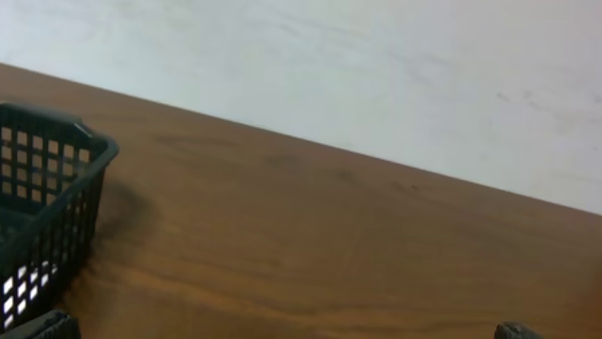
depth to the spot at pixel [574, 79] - 56.6 centimeters
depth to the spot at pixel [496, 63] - 55.6 centimeters
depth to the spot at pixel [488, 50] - 54.9 centimeters
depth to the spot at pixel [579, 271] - 49.8 centimeters
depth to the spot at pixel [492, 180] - 63.6 centimeters
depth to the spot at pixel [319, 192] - 50.2 centimeters
